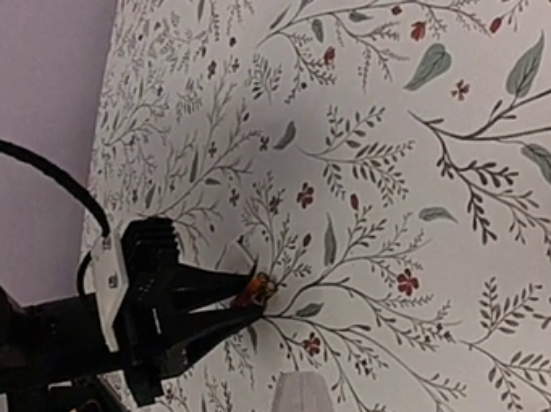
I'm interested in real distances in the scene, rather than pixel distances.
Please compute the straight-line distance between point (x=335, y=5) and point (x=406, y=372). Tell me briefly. Approximately 0.236 m.
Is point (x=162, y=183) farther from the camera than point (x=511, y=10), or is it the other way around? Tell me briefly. Point (x=162, y=183) is further away.
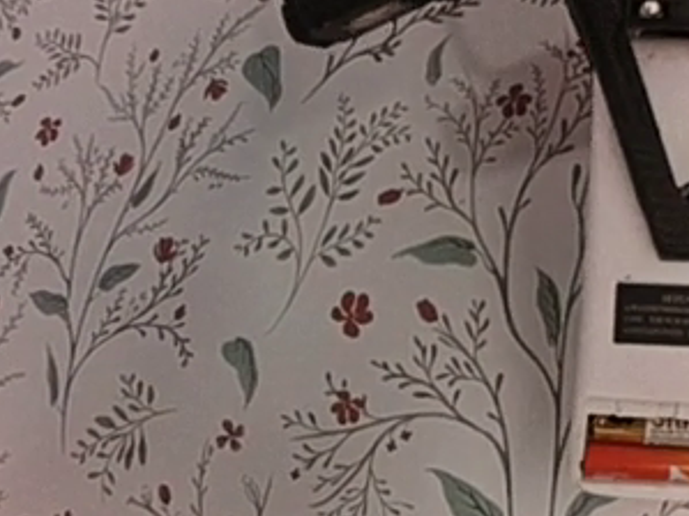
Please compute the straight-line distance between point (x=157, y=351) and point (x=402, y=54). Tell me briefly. Approximately 0.162 m.
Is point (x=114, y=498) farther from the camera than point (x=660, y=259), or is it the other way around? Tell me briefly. Point (x=114, y=498) is further away.
